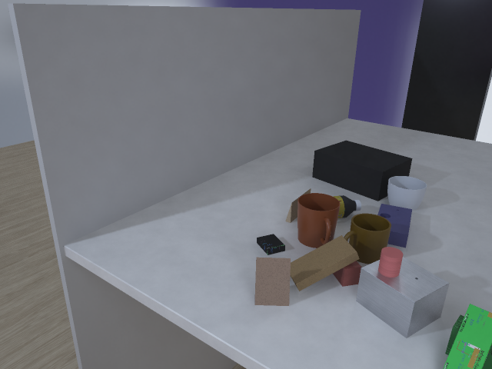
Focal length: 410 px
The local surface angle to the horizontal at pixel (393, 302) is 90°.
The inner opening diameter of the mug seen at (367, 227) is 77 mm.
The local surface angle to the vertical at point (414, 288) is 90°.
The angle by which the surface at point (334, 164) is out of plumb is 0°.
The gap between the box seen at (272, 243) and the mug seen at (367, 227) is 126 mm.
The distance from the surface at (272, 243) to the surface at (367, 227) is 225 mm.
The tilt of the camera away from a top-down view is 67°.
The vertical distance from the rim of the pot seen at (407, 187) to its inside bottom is 66 mm.
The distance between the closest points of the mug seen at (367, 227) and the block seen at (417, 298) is 69 mm.
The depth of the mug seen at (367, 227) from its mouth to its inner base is 79 mm.
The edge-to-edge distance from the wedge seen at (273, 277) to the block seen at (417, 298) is 129 mm.
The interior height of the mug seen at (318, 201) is 97 mm.
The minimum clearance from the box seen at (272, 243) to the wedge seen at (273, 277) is 139 mm.
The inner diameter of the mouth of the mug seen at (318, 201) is 94 mm.
